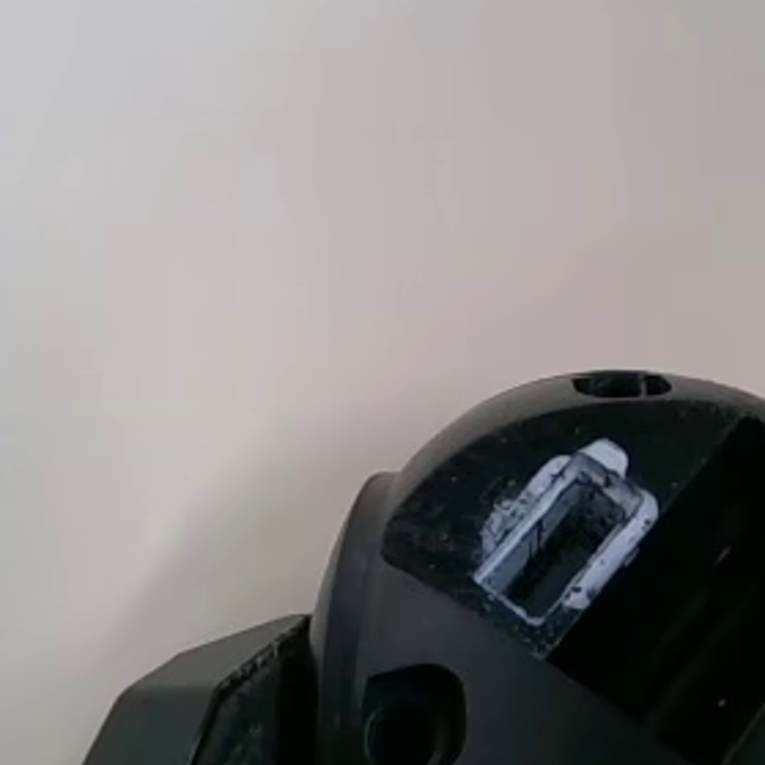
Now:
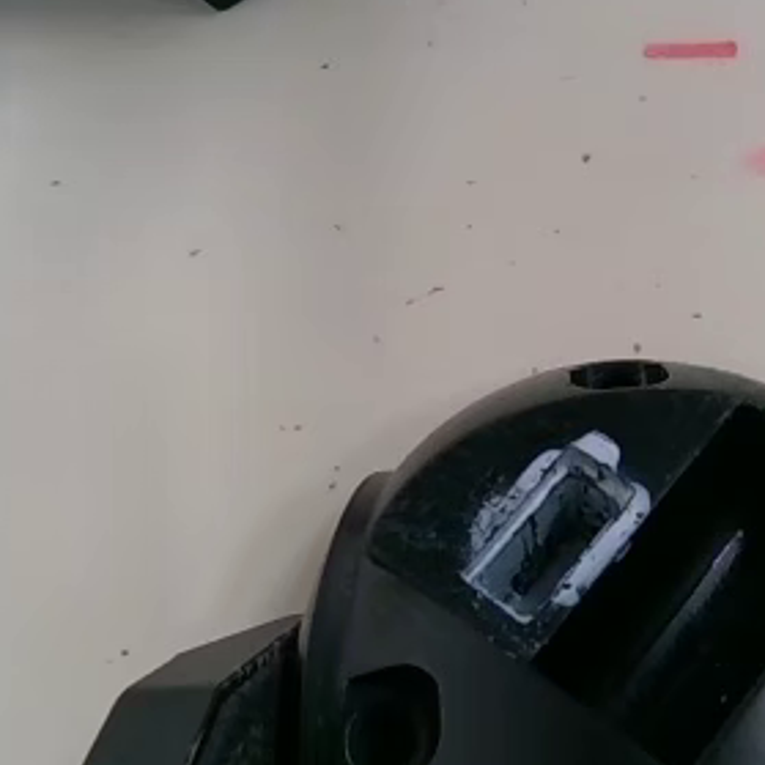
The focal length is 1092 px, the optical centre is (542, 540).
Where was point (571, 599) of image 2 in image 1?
moved
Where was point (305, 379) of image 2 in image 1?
out of view
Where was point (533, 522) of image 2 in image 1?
moved
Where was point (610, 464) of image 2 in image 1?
moved
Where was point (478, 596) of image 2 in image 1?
moved
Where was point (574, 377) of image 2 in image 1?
on the gripper
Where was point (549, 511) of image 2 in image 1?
moved
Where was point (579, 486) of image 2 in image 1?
moved
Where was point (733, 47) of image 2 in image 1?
out of view
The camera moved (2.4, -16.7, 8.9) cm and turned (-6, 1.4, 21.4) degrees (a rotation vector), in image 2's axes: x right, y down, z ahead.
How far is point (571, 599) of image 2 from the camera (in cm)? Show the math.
In image 1: it moved, so can't triangulate
Depth by eye ≈ 8.2 cm
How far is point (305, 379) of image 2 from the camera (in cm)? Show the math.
In image 1: out of view, so can't triangulate
Depth by eye ≈ 11.4 cm
